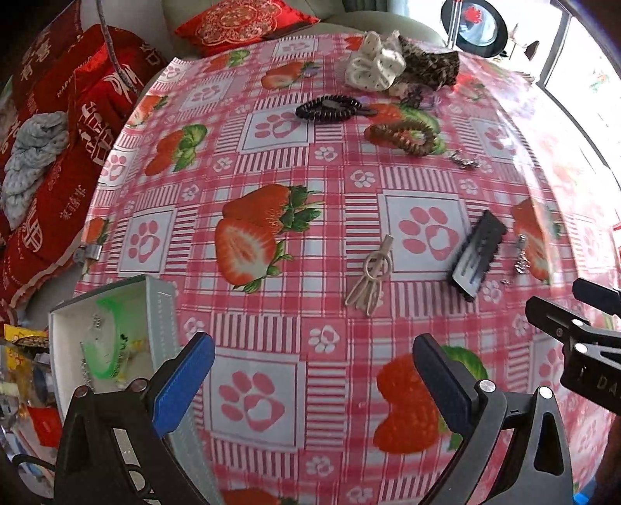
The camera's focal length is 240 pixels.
am i right that the table at (311, 311) is further from camera than the surface at (193, 156)
Format: JSON
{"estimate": false}
Of the surface at (162, 143) and the surface at (399, 298), which lies nearer to the camera? Format: JSON
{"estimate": "surface at (399, 298)"}
Which is more close to camera, the surface at (150, 122) or the surface at (191, 333)? Format: JSON
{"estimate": "surface at (191, 333)"}
depth from camera for the surface at (332, 393)
In cm, please. Roughly is fine. Format: JSON
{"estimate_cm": 14}
What depth does the camera see the surface at (352, 187) at in cm? Roughly is fine. Format: JSON
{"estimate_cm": 18}
The surface at (352, 187) and the table at (311, 311): distance in cm? Roughly is fine. Format: JSON
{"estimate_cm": 10}
